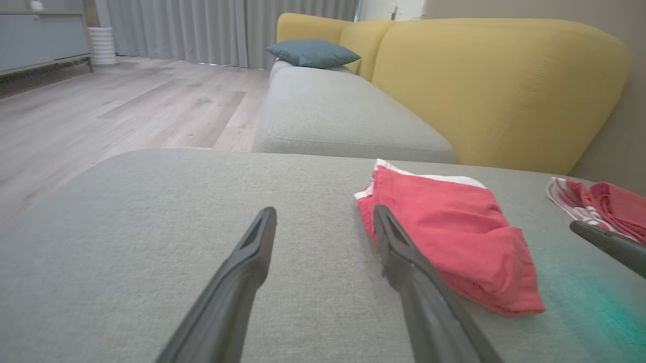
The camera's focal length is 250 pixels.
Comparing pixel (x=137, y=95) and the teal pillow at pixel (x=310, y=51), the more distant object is pixel (x=137, y=95).
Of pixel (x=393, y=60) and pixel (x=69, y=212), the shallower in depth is pixel (x=69, y=212).
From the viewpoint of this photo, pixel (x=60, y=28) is 1.79 m away.
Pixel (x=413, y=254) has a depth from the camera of 0.08 m.
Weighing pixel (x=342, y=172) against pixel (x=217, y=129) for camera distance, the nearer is pixel (x=342, y=172).
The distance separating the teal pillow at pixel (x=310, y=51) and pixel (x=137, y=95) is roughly 1.32 m.
